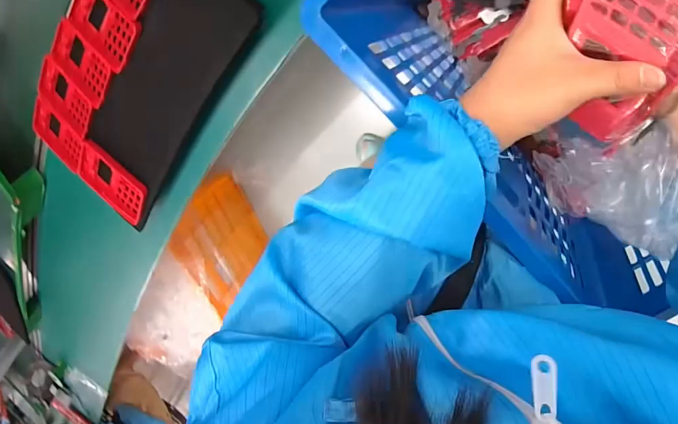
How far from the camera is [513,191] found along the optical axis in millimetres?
411

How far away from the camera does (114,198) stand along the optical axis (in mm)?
506

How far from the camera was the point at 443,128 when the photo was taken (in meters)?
0.226

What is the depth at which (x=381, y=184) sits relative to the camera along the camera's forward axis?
231mm

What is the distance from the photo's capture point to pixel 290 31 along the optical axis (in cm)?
39.8

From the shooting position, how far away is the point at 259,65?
1.387ft

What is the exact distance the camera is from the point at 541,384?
133 millimetres

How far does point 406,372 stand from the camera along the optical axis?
0.167 metres

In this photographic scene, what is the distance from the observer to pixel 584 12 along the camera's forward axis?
0.190 meters

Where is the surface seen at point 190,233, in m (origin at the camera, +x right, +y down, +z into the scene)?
(-0.467, 0.055, 1.230)

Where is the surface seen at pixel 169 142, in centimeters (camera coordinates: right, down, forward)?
(-20.0, -8.0, 45.1)

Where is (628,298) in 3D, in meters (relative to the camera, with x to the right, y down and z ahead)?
(0.330, 0.098, 0.388)
